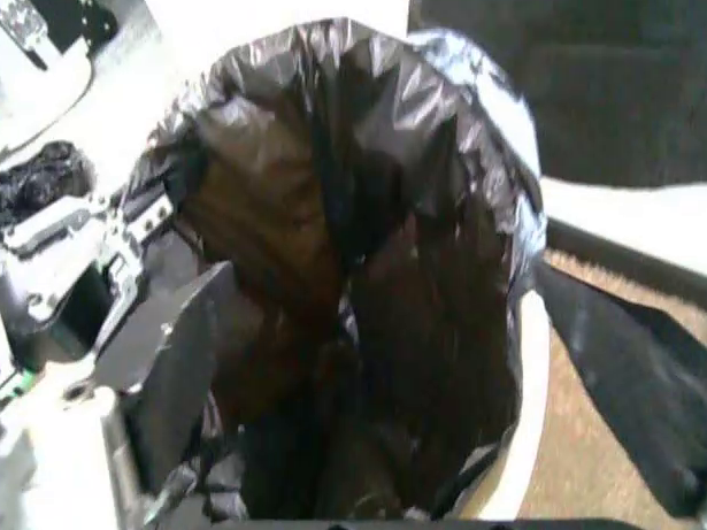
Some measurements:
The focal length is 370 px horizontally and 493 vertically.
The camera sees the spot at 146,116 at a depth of 0.90 meters.
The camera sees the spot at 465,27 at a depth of 0.32 meters.
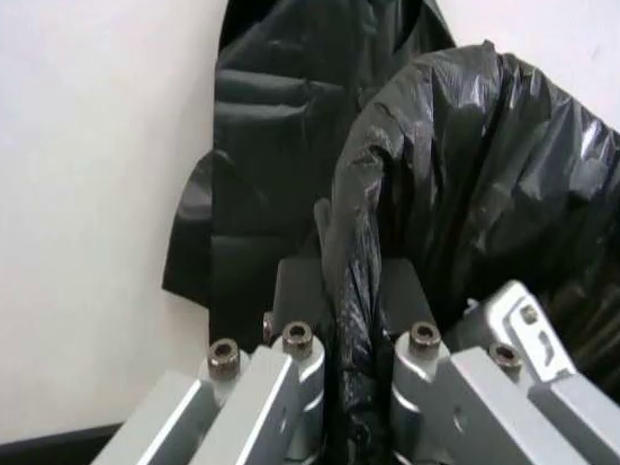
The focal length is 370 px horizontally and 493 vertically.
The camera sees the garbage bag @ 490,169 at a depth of 0.16 meters.
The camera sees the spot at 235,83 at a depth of 0.35 meters.
